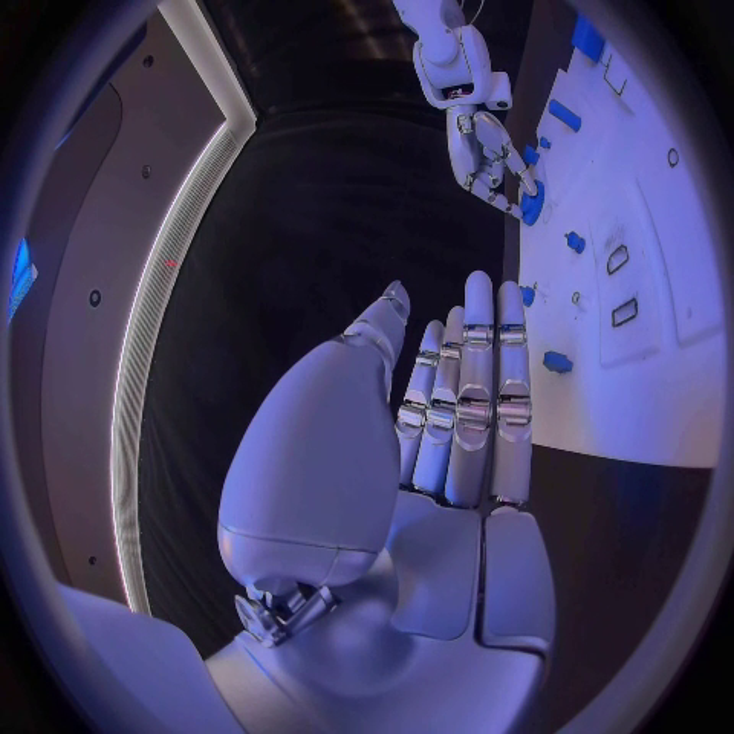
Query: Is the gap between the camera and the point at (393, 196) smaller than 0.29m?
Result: no
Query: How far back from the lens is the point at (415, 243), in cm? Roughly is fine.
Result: approx. 57cm
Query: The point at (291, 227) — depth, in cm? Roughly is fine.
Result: approx. 68cm
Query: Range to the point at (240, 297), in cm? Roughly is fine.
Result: approx. 69cm
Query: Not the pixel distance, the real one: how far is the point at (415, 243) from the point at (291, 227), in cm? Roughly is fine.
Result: approx. 46cm
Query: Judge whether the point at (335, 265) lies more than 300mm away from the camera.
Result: yes
